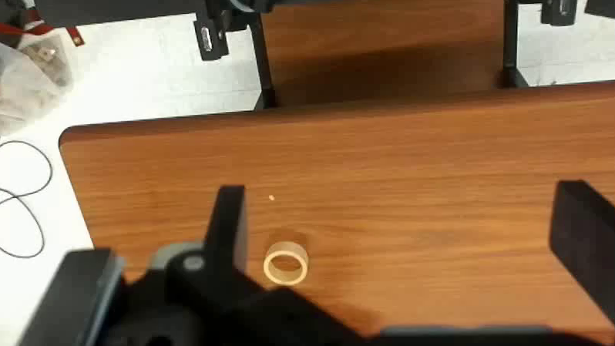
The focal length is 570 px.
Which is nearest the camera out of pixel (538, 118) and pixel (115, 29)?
pixel (538, 118)
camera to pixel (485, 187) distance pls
0.48m
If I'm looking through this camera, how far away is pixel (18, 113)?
1.26m
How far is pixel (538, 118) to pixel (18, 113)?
1.17m
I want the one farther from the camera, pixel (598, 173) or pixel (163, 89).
pixel (163, 89)
